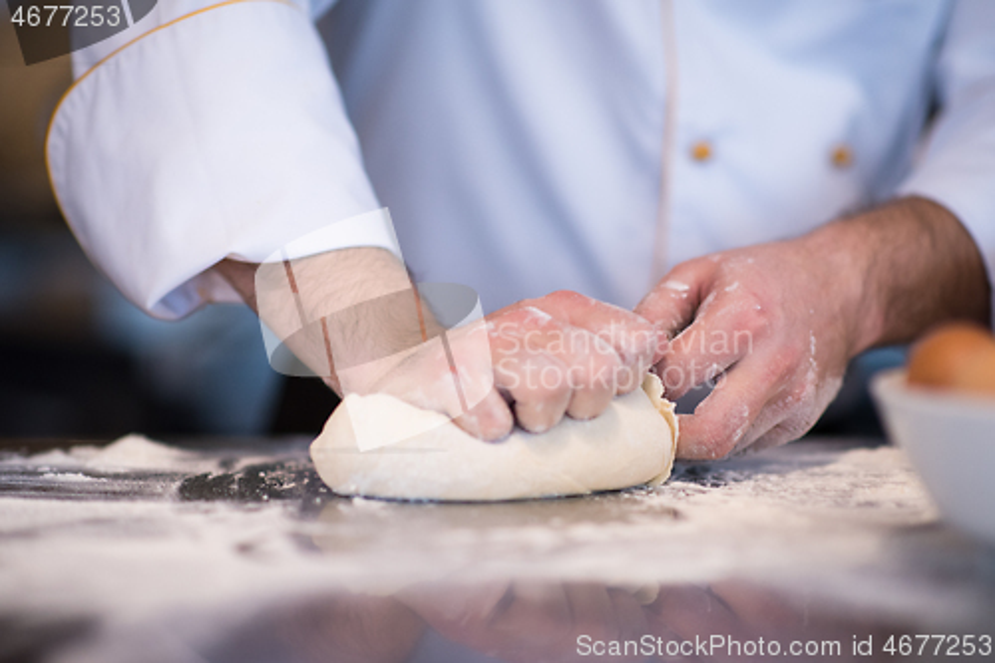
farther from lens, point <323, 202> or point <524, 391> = Point <323, 202>
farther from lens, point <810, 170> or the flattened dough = Point <810, 170>
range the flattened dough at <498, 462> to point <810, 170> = 38 centimeters
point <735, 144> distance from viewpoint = 67 centimeters
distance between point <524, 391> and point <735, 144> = 33 centimeters
